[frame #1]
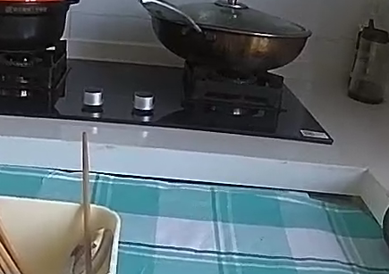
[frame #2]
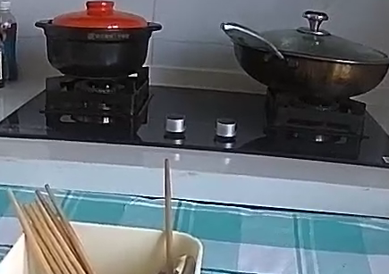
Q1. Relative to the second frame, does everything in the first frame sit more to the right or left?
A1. left

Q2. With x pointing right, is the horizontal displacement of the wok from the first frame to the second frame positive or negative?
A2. positive

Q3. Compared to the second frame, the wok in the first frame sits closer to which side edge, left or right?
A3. left

